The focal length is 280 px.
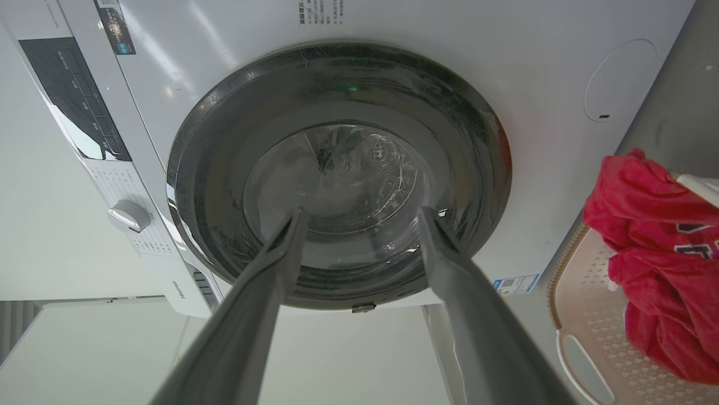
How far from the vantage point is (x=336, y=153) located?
429mm

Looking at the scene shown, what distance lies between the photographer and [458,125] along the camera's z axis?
33.2 centimetres

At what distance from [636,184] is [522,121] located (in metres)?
0.15

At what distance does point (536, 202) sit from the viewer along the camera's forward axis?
19.28 inches

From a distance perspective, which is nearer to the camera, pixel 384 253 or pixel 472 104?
pixel 472 104

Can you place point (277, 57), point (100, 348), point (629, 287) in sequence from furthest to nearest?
point (100, 348) → point (629, 287) → point (277, 57)

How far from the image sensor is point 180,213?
0.37 m

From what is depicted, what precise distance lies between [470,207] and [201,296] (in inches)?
21.10

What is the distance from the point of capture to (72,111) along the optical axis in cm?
34.9

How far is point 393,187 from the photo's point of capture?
47.2cm

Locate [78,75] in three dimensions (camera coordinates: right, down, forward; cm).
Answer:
(-34.1, -15.2, 32.0)

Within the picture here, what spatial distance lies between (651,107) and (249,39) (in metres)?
0.57

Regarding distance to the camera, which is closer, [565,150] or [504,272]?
[565,150]

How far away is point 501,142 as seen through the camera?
362mm

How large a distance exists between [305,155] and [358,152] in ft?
0.27

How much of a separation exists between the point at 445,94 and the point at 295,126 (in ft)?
0.58

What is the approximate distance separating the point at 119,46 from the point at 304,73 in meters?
0.21

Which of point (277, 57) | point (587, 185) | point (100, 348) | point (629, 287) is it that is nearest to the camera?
point (277, 57)

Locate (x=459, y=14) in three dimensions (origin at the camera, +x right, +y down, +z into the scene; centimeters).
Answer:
(11.3, -20.7, 30.3)

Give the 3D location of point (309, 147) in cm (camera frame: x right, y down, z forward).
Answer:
(-7.2, -7.9, 41.1)

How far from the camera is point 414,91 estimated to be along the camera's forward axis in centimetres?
30.2

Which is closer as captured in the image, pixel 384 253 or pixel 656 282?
pixel 656 282

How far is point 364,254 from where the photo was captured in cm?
53.5
